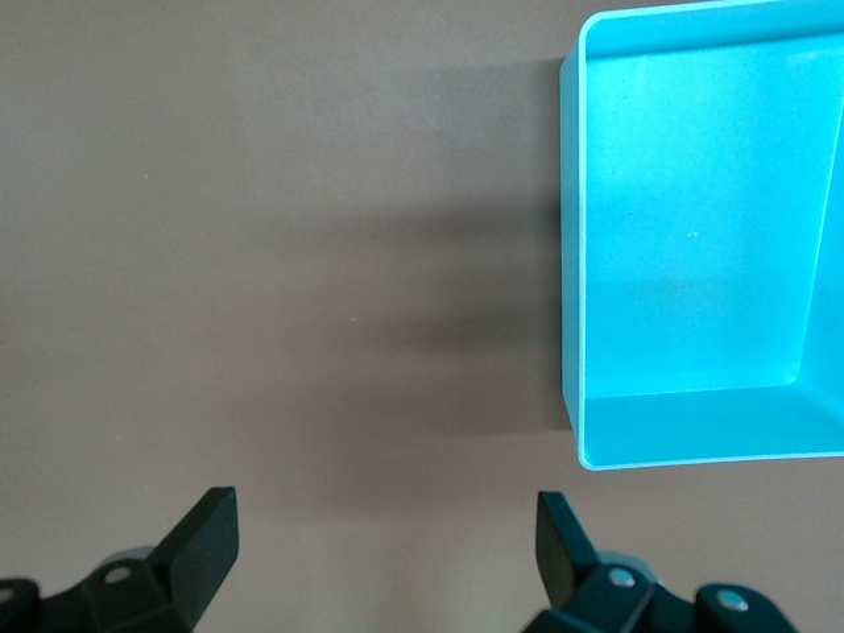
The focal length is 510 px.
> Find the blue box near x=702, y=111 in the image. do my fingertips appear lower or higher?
lower
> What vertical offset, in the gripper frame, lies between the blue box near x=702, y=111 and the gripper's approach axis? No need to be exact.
up 20 cm
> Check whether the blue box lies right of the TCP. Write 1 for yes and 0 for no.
1
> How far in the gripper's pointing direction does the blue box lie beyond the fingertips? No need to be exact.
27 cm
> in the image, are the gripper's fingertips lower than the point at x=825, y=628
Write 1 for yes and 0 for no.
0
